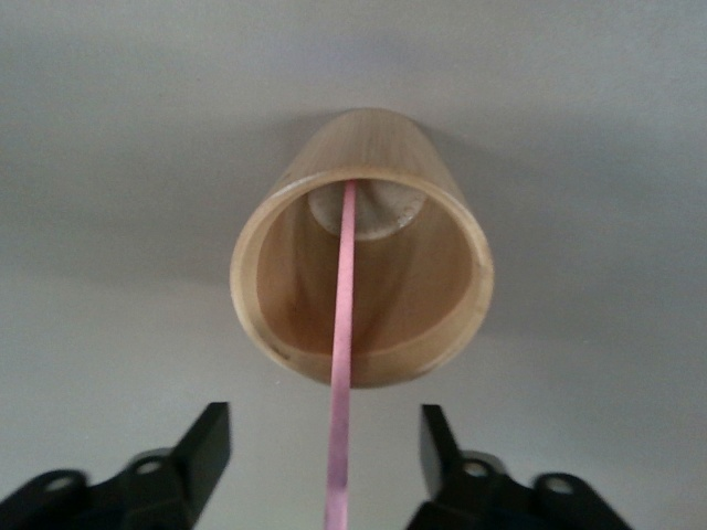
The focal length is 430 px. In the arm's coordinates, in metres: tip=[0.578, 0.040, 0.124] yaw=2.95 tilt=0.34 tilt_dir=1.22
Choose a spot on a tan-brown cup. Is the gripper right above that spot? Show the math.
Tan-brown cup: pixel (361, 289)
Where the gripper would land: (348, 273)
Gap right in the image ≈ 0.011 m
Gap up in the image ≈ 0.026 m, after correcting for the viewing angle (in raw pixels, the point is below the landing spot)
Image right, in the arm's axes = (cos(yaw), sin(yaw)) = (cos(2.95), sin(2.95)) = (-0.982, 0.190)
Image up, in the arm's axes = (-sin(yaw), cos(yaw)) = (-0.190, -0.982)
Move = gap right * image right + gap up * image up = 0.011 * (-0.982, 0.190) + 0.026 * (-0.190, -0.982) = (-0.016, -0.023) m
Target = tip + move = (0.578, 0.040) + (-0.016, -0.023) = (0.562, 0.017) m
Length of the move = sqrt((-0.016)^2 + (-0.023)^2) = 0.028 m
Lined up (within 0.02 m)? 0.028 >= 0.02, so no
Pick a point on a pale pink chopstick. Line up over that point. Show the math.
Pale pink chopstick: pixel (345, 331)
Where the gripper would land: (348, 273)
Gap right in the image ≈ 0.007 m
Gap up in the image ≈ 0.034 m, after correcting for the viewing angle (in raw pixels, the point is below the landing spot)
Image right, in the arm's axes = (cos(yaw), sin(yaw)) = (cos(2.95), sin(2.95)) = (-0.982, 0.190)
Image up, in the arm's axes = (-sin(yaw), cos(yaw)) = (-0.190, -0.982)
Move = gap right * image right + gap up * image up = 0.007 * (-0.982, 0.190) + 0.034 * (-0.190, -0.982) = (-0.013, -0.032) m
Target = tip + move = (0.578, 0.040) + (-0.013, -0.032) = (0.565, 0.008) m
Length of the move = sqrt((-0.013)^2 + (-0.032)^2) = 0.035 m
Lined up to begin with (within 0.02 m)? 0.035 >= 0.02, so no
